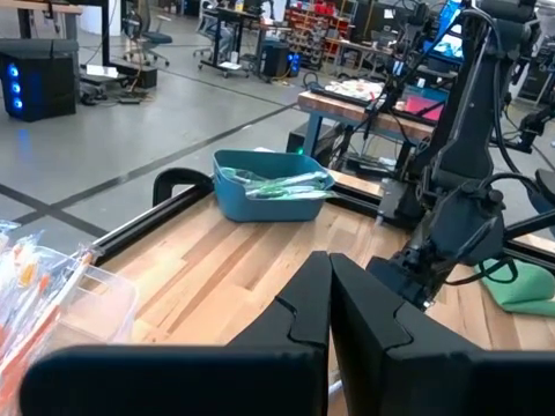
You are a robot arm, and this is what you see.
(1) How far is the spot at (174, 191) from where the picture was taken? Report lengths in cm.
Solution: Its depth is about 68 cm.
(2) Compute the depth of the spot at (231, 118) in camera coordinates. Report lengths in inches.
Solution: The spot at (231, 118) sits about 162 in away.
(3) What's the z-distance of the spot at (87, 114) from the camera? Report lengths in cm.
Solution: About 346 cm.
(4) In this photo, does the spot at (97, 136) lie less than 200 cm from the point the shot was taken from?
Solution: nope
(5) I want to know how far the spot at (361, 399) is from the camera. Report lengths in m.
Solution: Somewhere near 0.07 m.
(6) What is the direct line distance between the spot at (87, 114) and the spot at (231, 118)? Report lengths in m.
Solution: Close to 1.40 m.
